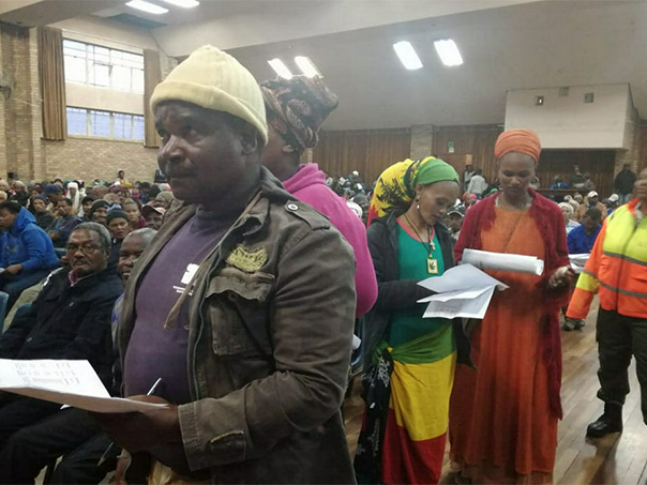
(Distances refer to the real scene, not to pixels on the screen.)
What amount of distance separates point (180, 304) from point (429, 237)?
1.41m

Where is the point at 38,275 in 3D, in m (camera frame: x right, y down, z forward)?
(-2.41, 0.28, 4.21)

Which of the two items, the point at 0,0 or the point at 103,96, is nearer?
the point at 0,0

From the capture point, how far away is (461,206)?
6.84 m

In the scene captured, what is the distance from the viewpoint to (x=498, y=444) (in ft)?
7.51

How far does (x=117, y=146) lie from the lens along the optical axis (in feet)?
48.8

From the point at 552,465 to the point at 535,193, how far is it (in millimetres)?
1236

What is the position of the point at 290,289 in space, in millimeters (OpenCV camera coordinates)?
(-56, 80, 851)

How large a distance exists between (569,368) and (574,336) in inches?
41.5

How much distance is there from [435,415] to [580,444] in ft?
4.51

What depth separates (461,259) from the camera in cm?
235

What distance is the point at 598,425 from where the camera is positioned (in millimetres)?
2951

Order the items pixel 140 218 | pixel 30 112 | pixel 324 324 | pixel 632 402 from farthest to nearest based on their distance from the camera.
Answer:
pixel 30 112
pixel 140 218
pixel 632 402
pixel 324 324

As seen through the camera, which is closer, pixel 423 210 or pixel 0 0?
pixel 423 210

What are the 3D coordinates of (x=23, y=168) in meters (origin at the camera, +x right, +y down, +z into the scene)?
(-7.36, -1.81, 12.20)

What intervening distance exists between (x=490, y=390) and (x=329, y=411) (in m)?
1.67

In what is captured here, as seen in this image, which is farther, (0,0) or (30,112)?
(30,112)

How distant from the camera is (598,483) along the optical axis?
2.49m

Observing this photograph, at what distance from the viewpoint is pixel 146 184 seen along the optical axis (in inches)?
420

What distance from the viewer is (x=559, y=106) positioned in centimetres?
1314

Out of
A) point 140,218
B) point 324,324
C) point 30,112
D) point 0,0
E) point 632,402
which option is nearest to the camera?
point 324,324

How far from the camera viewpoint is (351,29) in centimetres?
965

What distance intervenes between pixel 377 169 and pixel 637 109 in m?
8.01
